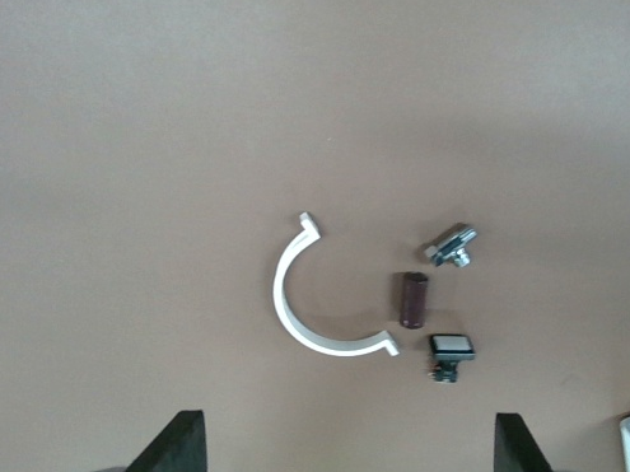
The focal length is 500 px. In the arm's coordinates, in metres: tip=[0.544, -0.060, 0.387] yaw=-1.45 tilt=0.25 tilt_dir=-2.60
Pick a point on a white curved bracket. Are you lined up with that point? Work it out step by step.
White curved bracket: at (381, 341)
Going straight down, the gripper lands at: (332, 200)
Offset right in the image ≈ 0.049 m
Offset up in the image ≈ -0.169 m
Image right, in the arm's axes = (cos(yaw), sin(yaw)) = (cos(-1.45), sin(-1.45)) = (0.121, -0.993)
Image up, in the arm's axes = (-sin(yaw), cos(yaw)) = (0.993, 0.121)
Move = offset right * image right + offset up * image up = 0.049 * (0.121, -0.993) + (-0.169) * (0.993, 0.121) = (-0.162, -0.069) m
New position = tip + move = (0.544, -0.060) + (-0.162, -0.069) = (0.382, -0.129) m
Distance to move = sqrt((-0.162)^2 + (-0.069)^2) = 0.176 m
Lined up (within 0.02 m)? 0.176 >= 0.02, so no
